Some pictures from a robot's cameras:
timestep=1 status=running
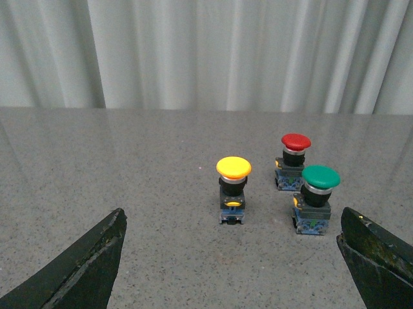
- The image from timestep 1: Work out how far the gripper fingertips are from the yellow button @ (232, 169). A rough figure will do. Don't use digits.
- one hundred eighty-six millimetres
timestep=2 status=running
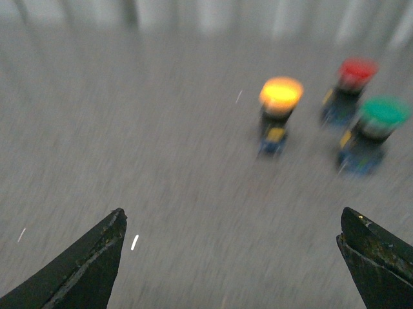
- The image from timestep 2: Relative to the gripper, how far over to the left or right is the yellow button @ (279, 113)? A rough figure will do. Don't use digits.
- sixty-three millimetres right
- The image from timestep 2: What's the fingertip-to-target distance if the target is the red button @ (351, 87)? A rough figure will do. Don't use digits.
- two hundred sixty-four millimetres
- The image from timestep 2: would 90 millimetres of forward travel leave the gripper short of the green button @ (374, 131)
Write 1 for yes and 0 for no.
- 1
